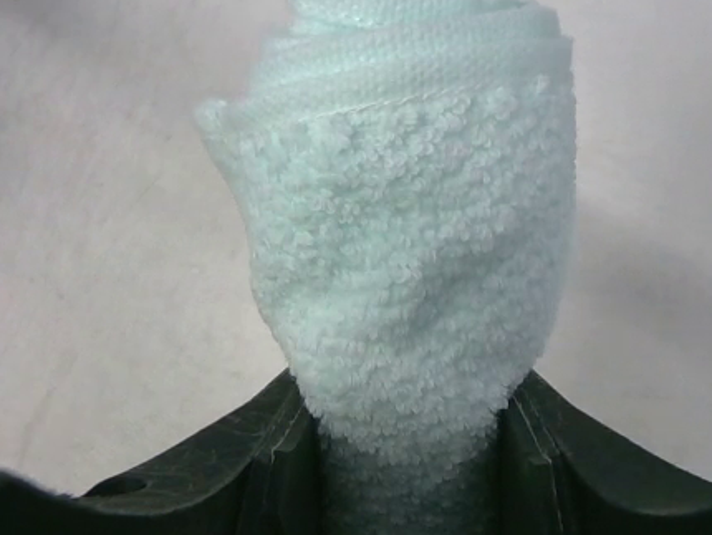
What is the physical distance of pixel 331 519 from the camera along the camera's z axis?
4.41 inches

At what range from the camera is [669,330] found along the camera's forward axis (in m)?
0.301

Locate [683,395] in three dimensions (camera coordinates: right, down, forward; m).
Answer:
(0.158, 0.062, 0.300)

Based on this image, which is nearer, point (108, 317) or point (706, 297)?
point (706, 297)

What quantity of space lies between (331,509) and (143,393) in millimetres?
315

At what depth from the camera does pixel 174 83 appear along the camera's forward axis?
1.258 feet

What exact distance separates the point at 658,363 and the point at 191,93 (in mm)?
291

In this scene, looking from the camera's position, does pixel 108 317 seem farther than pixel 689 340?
Yes

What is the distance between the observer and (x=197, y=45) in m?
0.378

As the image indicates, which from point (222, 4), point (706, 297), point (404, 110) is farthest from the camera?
point (222, 4)

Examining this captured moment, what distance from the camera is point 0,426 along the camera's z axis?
0.436 metres

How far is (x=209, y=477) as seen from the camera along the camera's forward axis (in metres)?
0.075

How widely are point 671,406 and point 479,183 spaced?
0.857ft

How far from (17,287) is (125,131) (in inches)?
4.88

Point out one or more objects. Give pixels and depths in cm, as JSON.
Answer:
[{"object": "rolled mint-green towel", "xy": [401, 211], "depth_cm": 9.4}]

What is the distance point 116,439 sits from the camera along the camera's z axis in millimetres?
408

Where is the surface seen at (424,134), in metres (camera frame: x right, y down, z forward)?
(0.010, -0.018, 0.091)

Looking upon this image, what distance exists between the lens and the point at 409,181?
0.304ft
